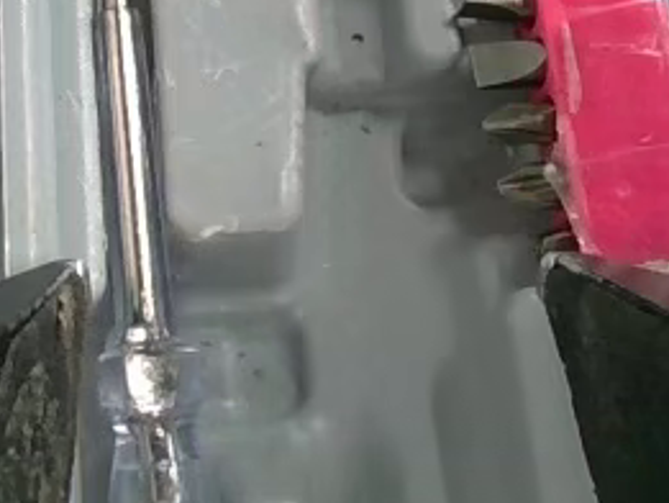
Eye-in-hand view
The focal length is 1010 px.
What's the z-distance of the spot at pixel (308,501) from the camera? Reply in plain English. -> Measured from the camera, the spot at pixel (308,501) is 114 mm away.
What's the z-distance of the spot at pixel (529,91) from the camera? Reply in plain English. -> Measured from the camera, the spot at pixel (529,91) is 125 mm away.
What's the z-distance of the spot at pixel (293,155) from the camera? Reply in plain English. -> Measured from the camera, the spot at pixel (293,155) is 113 mm away.
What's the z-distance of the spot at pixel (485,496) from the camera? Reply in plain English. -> Measured from the camera, the spot at pixel (485,496) is 117 mm away.
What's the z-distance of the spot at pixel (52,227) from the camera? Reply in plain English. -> Measured from the camera, the spot at pixel (52,227) is 107 mm away.
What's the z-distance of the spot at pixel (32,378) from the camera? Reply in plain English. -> Measured from the camera, the spot at pixel (32,378) is 92 mm away.
